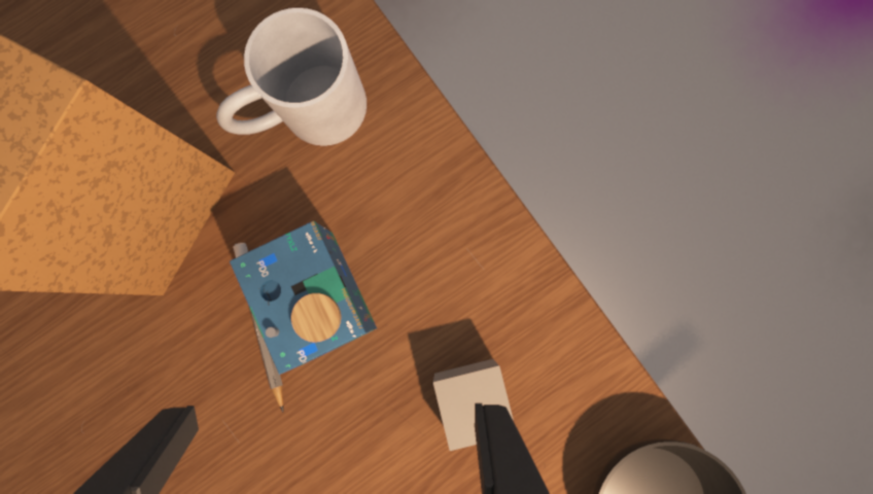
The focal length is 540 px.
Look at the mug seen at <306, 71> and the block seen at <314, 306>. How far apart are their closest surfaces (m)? 0.069
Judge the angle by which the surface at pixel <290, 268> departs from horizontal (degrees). 0
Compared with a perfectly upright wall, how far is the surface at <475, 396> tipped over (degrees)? 90
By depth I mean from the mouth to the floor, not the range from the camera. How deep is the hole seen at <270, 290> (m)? 0.007
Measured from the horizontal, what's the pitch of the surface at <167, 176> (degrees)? 90
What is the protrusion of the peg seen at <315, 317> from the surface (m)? 0.006
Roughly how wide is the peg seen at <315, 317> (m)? 0.030
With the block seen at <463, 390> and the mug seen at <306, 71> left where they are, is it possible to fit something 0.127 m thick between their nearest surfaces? Yes.
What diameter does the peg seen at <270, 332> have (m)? 0.006
